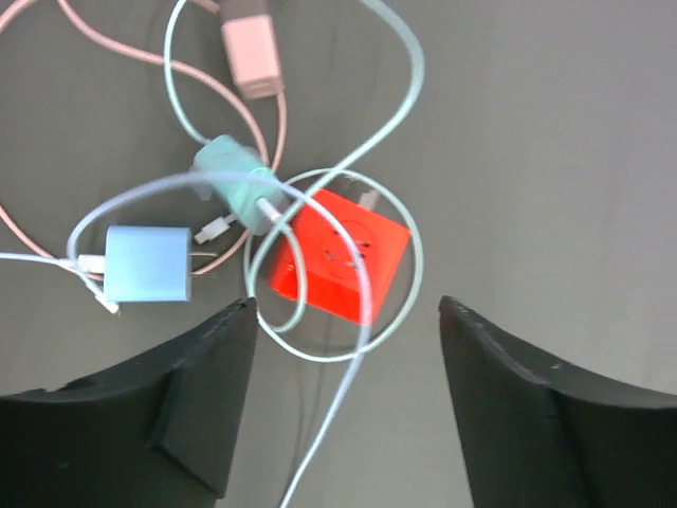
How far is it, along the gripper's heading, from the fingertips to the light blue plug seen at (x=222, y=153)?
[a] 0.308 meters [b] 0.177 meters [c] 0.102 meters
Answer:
[c] 0.102 meters
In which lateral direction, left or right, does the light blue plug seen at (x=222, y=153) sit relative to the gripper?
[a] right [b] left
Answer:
[b] left
